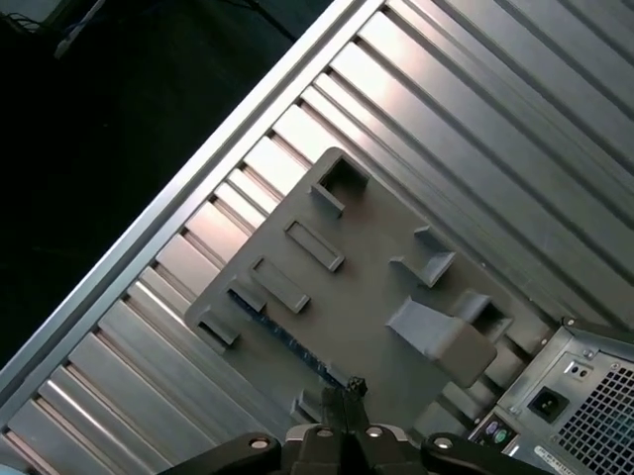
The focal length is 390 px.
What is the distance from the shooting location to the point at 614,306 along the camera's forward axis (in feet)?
1.17

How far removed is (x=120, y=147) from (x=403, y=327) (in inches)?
43.68

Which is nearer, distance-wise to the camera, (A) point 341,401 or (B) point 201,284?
(A) point 341,401

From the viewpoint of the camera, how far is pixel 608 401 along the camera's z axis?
0.905 ft

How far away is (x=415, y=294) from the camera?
348mm

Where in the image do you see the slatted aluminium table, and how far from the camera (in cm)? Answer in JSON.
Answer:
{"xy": [476, 109], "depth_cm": 36.1}

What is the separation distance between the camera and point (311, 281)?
346 mm

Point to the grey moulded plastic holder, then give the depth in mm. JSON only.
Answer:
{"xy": [381, 233], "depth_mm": 349}

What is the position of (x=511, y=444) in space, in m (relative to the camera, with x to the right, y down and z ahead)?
(0.148, 0.153, 0.294)

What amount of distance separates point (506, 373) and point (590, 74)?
288mm

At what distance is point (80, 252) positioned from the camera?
1129 millimetres

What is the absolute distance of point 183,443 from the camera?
0.35m

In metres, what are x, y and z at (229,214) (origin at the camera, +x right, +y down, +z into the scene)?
(-0.079, -0.026, 0.359)

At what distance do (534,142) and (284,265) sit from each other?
256mm

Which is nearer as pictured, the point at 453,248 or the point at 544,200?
the point at 453,248

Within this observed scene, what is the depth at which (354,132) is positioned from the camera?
1.176 feet

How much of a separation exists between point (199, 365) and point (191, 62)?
106.3 cm

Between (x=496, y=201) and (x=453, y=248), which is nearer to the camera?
(x=453, y=248)

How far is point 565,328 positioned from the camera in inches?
13.52
